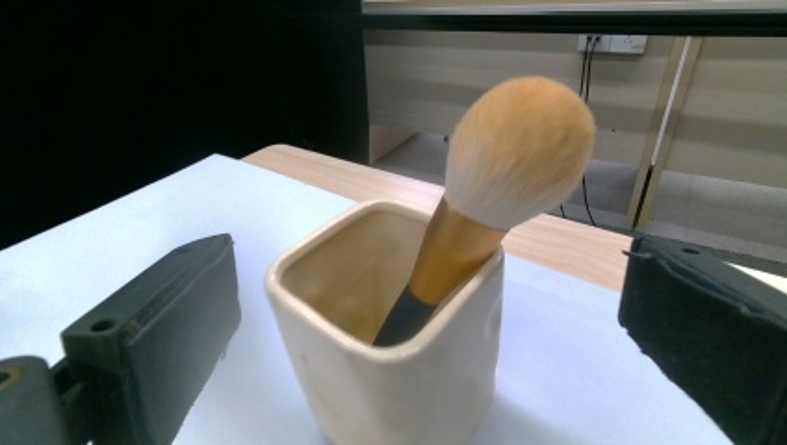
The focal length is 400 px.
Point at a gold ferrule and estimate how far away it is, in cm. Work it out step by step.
Position in the image: (461, 243)
Opposite edges: (422, 244), (473, 270)
Apparent size = √((473 − 422)² + (270 − 244)²) = 57 px
Physical size ≈ 2.3 cm
Depth = focal length × physical size ÷ apparent size = 400 × 2.3 ÷ 57 = 16.1 cm
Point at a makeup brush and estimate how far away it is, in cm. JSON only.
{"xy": [520, 149], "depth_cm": 12.8}
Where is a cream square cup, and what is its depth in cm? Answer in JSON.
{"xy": [405, 394], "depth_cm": 13.7}
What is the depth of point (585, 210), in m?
1.499
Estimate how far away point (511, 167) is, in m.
0.130
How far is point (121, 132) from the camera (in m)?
0.874
